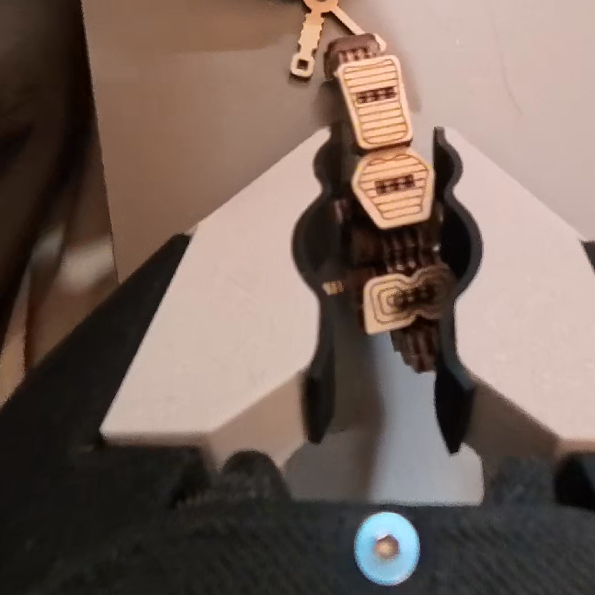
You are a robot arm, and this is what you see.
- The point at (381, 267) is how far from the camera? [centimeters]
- About 13.4 centimeters.
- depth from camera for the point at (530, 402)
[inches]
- About 2.7 inches.
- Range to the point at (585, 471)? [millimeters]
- About 62 millimeters.
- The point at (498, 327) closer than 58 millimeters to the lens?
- Nope.
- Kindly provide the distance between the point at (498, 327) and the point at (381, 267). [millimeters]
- About 60 millimeters.
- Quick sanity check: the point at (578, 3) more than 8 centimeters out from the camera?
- Yep.
